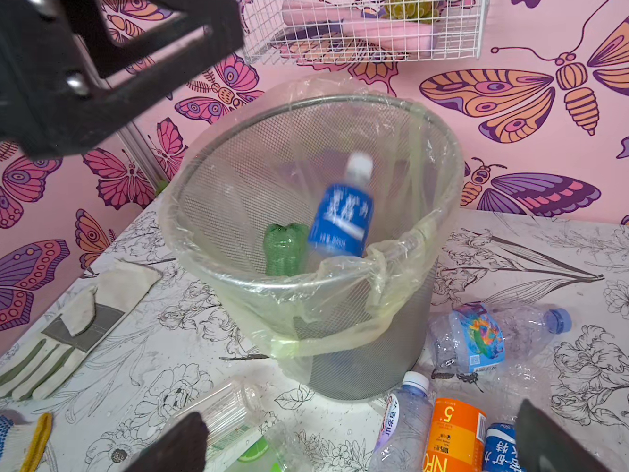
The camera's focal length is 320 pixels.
Checking alignment with the small succulent at (412, 3): does the arm go left or right?
1: left
2: right
2
Ignoring left-right and up-down, how far ahead of the fingers along the approach axis is the small succulent at (412, 3)?
1: 0.334 m
2: 0.514 m
1
After going 0.7 m forward, am I still short of the green bottle at (282, 239)?
1: Yes
2: No
2
How far apart sideways are the gripper tips and the green bottle at (282, 239), and in what direction?
1: 0.100 m to the left
2: 0.100 m to the right
1
